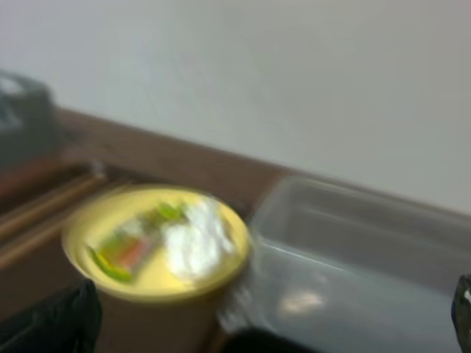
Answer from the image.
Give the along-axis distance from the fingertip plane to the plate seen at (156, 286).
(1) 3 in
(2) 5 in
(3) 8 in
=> (3) 8 in
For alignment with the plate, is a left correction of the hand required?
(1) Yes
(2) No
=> (1) Yes
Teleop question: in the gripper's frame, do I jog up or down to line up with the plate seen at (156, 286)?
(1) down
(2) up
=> (1) down
